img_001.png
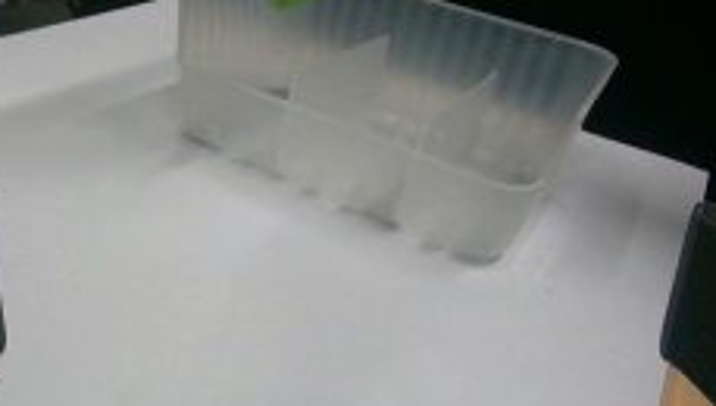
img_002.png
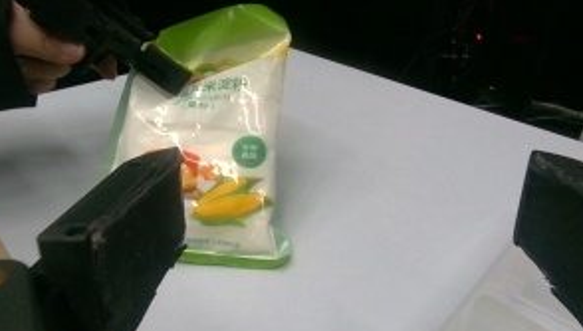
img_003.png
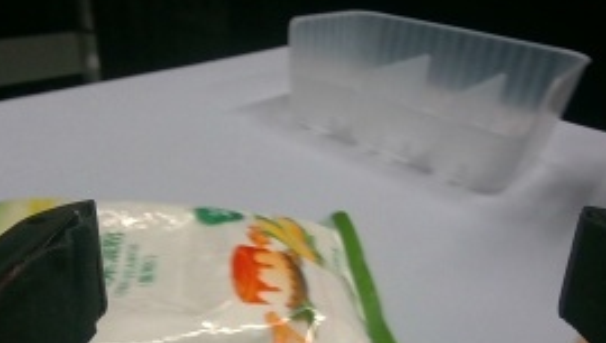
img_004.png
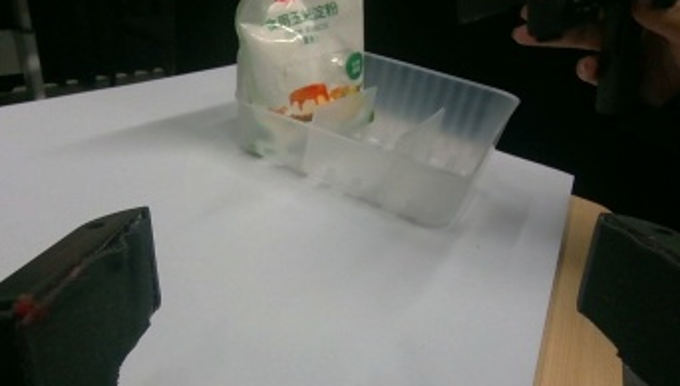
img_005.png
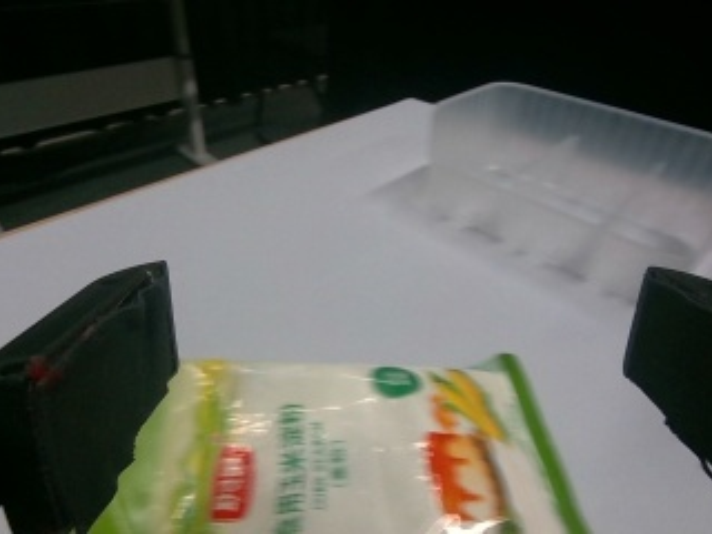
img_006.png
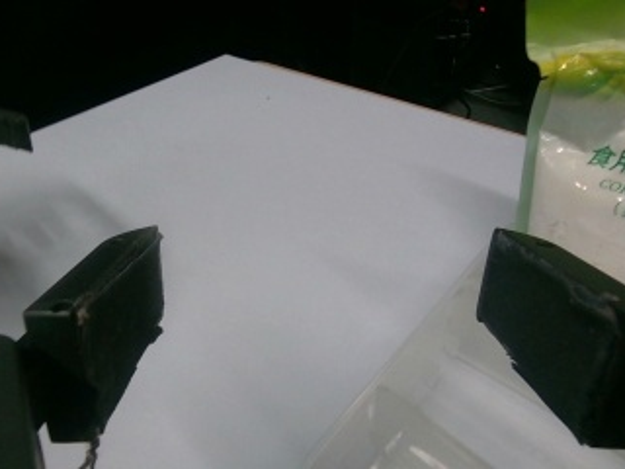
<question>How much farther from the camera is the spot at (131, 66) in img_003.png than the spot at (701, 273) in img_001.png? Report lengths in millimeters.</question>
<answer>2430 millimetres</answer>
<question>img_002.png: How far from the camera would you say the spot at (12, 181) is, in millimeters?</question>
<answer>390 millimetres</answer>
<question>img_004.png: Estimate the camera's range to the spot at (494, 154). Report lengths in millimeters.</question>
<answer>524 millimetres</answer>
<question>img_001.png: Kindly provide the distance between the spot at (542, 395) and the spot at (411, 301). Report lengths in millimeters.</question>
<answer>70 millimetres</answer>
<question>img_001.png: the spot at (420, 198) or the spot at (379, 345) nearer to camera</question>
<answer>the spot at (379, 345)</answer>
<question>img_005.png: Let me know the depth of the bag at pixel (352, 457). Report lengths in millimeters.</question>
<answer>214 millimetres</answer>
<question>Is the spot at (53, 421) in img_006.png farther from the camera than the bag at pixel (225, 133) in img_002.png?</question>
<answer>nope</answer>
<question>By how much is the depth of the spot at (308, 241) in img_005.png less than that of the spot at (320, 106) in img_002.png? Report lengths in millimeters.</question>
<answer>135 millimetres</answer>
